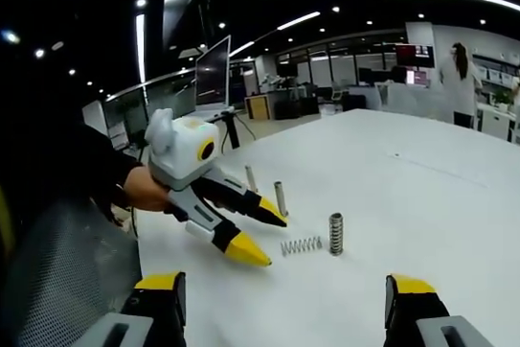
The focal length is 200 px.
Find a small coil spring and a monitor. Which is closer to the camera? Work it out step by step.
Small coil spring: pixel (313, 242), depth ~ 26.0 cm
Monitor: pixel (213, 64), depth ~ 58.5 cm
Compare the depths: 26.0 < 58.5
Answer: small coil spring
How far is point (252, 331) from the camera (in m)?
0.164
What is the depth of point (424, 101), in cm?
91.2
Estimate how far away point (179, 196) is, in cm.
20.1
